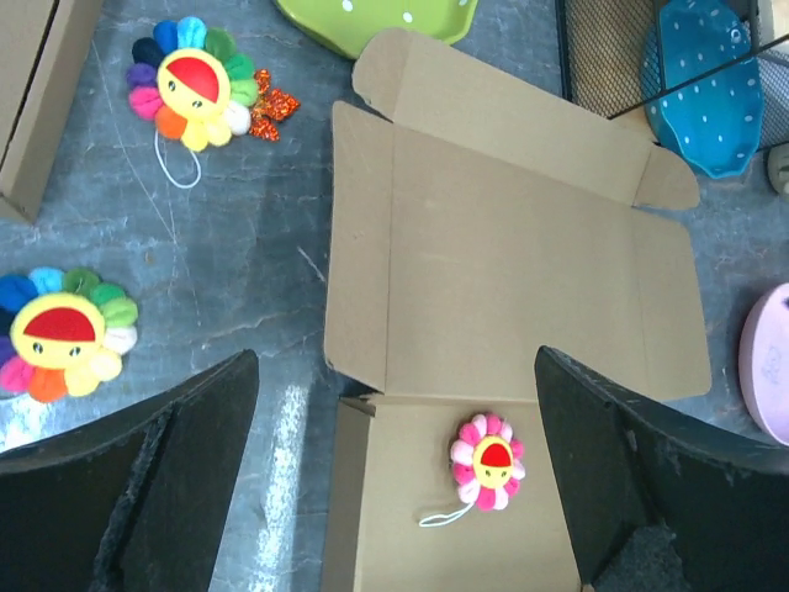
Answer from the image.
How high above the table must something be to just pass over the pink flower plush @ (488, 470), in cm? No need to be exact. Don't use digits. two centimetres
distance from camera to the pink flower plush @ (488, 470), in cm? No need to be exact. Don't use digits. thirty-seven centimetres
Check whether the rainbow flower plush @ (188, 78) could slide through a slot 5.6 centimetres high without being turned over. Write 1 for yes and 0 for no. 1
